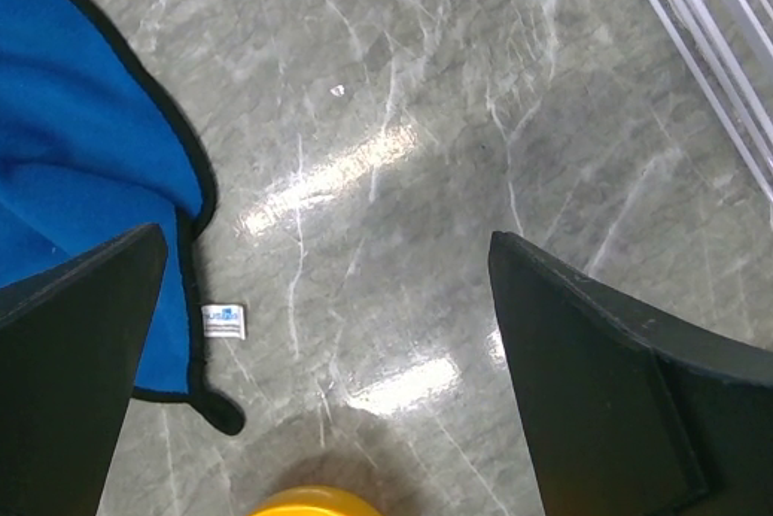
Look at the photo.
Along the line the hand is pointing, how far ahead of the fingertips does the blue cloth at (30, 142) lie? I need it in millimeters. Digits only.
146
By how much, and which way, is the orange bowl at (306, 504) off to the side of the gripper? I need it in millimeters.
left 15
Left or right: which way must the jaws travel to line up with the blue cloth?
left
